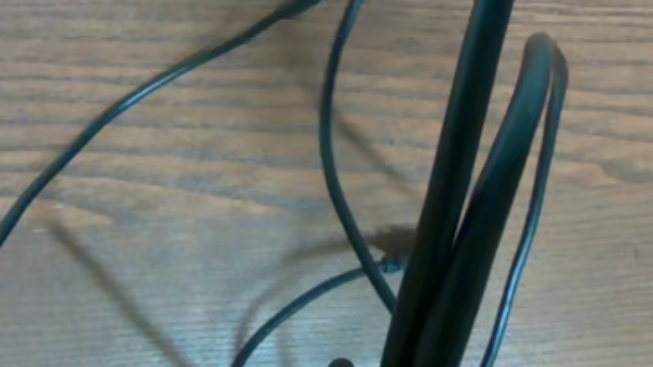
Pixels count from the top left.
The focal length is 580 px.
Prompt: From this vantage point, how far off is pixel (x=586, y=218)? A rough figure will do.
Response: 0.28 m.

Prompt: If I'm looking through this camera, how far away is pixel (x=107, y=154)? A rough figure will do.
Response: 0.28 m.

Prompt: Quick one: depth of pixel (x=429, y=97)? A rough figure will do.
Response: 0.28 m.

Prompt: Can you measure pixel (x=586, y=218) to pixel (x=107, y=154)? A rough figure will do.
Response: 0.23 m.

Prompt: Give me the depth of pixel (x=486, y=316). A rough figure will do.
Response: 0.28 m.

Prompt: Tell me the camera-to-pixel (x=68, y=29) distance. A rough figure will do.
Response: 0.28 m.

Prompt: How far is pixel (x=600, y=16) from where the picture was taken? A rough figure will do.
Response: 0.29 m.

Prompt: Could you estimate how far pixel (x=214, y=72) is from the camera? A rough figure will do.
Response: 0.28 m.

